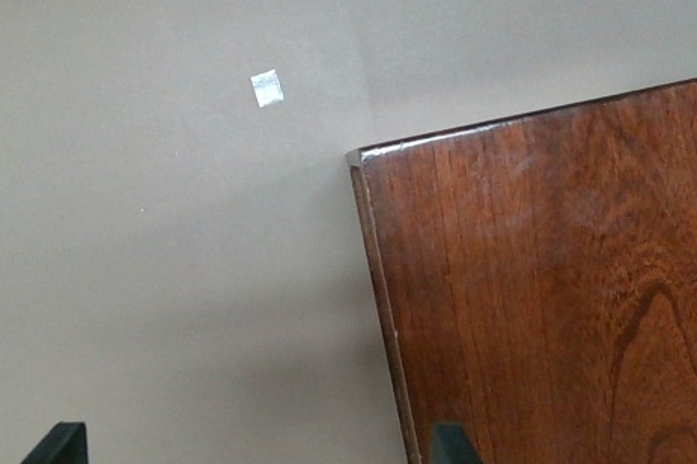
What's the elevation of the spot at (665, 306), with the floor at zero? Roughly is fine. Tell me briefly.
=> Its height is 8 in.
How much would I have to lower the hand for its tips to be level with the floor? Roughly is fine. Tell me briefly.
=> The drop is 15 in.
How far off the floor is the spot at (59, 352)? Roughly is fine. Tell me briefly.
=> Its height is 0 in.
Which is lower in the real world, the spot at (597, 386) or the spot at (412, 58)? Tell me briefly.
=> The spot at (412, 58) is lower.
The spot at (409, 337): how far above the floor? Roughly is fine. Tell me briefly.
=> Its height is 8 in.
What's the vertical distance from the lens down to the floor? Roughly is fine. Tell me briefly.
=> The camera is at 22 in.
